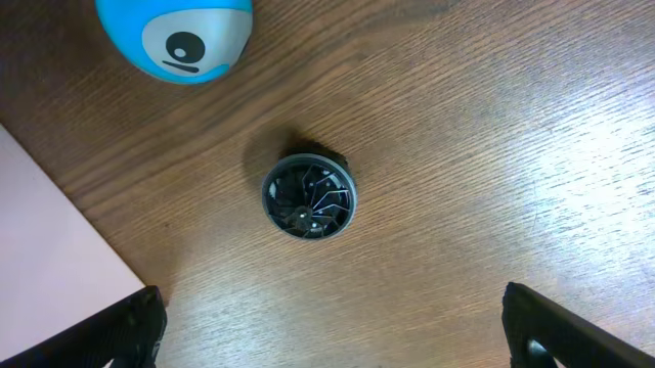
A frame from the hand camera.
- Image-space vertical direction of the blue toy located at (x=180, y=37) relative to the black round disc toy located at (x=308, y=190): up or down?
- up
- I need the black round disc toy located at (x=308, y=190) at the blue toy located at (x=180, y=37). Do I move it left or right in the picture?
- left
